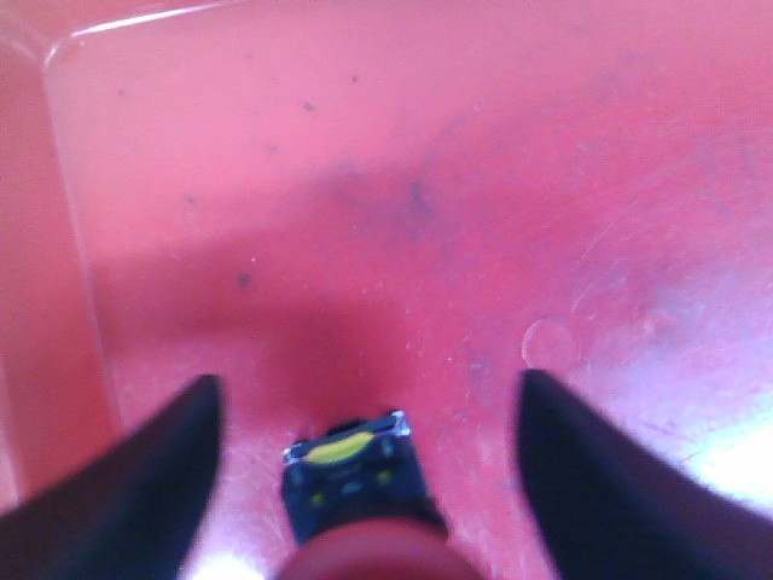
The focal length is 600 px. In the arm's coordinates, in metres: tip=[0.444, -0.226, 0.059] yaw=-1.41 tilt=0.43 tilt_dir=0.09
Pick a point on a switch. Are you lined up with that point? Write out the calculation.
Switch: at (358, 477)
Spot straight below the gripper: (365, 379)
Error right in the picture ≈ -0.002 m
Error up in the picture ≈ -0.023 m
Picture right, in the arm's axes = (cos(yaw), sin(yaw)) = (cos(-1.41), sin(-1.41)) = (0.160, -0.987)
Picture up, in the arm's axes = (-sin(yaw), cos(yaw)) = (0.987, 0.160)
Move = error right × picture right + error up × picture up = -0.002 × (0.160, -0.987) + (-0.023) × (0.987, 0.160) = (-0.023, -0.002) m
Target = tip + move = (0.444, -0.226) + (-0.023, -0.002) = (0.421, -0.228) m
Length of the move = √((-0.023)² + (-0.002)²) = 0.023 m
Lined up (within 0.02 m)? 0.023 ≥ 0.02, so no
